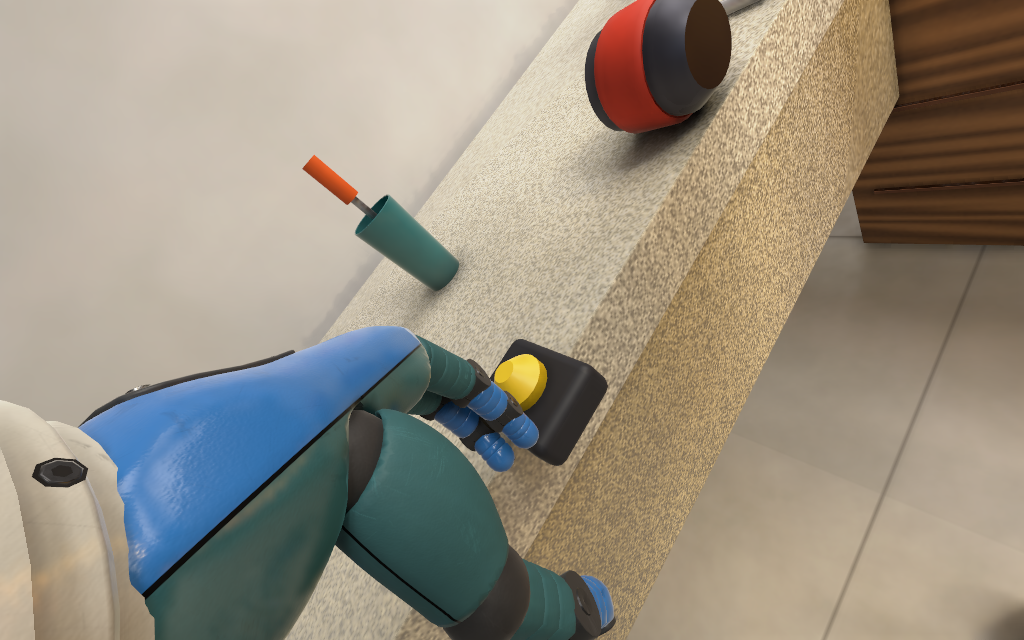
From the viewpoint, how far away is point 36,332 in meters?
0.634

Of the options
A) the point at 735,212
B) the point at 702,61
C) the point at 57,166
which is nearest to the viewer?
the point at 702,61

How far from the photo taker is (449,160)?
3.141 ft

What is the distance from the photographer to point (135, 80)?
2.111 ft

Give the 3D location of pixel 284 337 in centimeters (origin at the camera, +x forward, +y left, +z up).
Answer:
(83.0, 48.0, -3.7)

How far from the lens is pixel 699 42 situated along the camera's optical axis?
33.0 centimetres

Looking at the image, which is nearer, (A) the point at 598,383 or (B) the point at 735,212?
(A) the point at 598,383

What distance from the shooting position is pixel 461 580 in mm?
81

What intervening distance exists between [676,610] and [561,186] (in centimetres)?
88.8

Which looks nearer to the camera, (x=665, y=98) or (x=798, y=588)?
(x=665, y=98)

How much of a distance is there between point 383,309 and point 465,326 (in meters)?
0.274

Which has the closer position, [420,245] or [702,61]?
[702,61]

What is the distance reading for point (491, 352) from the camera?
1.284 ft

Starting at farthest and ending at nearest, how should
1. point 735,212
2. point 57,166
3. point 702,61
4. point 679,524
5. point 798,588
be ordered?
1. point 798,588
2. point 57,166
3. point 679,524
4. point 735,212
5. point 702,61

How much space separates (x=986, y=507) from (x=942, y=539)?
8.3 centimetres

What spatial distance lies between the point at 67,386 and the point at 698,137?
1.011m

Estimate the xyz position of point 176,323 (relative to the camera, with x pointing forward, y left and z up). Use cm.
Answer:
(72.8, 62.1, -0.6)

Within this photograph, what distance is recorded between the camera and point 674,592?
84.2cm

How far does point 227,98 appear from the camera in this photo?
71.1 centimetres

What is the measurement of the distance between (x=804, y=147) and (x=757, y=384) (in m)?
0.618

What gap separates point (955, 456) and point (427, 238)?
0.967 metres

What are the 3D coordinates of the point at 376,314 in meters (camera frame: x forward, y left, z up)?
(0.681, 0.234, 0.010)

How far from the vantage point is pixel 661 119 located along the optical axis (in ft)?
1.216
